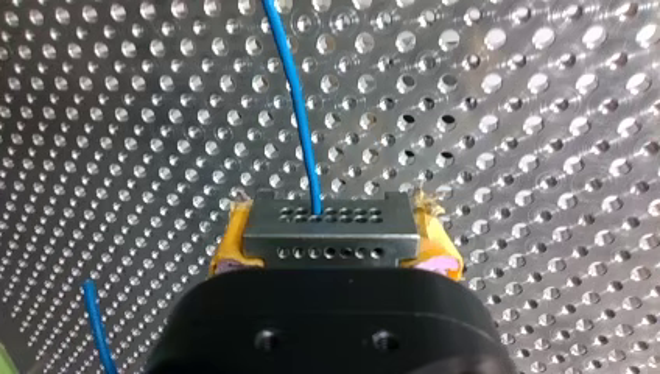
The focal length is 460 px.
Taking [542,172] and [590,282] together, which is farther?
[590,282]

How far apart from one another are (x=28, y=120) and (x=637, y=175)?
0.37 m

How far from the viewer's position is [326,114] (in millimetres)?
254

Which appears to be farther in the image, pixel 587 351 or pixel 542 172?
pixel 587 351

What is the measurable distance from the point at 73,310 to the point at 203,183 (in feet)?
0.75

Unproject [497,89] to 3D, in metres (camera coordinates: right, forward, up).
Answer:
(0.080, 0.221, 0.049)

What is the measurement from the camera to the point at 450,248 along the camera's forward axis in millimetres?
119

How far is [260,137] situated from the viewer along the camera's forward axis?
0.27 m

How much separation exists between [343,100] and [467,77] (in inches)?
2.51

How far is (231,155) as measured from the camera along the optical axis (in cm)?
28.7

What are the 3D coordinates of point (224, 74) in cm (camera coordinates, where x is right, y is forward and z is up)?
(-5.8, 26.1, 6.6)

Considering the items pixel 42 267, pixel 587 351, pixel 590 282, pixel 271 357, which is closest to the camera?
pixel 271 357

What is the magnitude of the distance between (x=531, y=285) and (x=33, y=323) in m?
0.46

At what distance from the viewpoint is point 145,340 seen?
0.42 metres

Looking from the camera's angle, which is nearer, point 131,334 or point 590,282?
point 590,282

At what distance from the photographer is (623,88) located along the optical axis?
0.671 feet

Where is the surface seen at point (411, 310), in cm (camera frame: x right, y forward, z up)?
(1.3, 7.6, -1.9)

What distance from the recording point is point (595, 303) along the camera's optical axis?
0.26m

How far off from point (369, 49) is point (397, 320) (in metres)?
0.18

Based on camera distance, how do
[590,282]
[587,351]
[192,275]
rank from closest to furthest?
[590,282], [587,351], [192,275]

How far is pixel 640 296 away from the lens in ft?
0.82

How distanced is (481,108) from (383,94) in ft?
0.16

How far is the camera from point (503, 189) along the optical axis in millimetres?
244
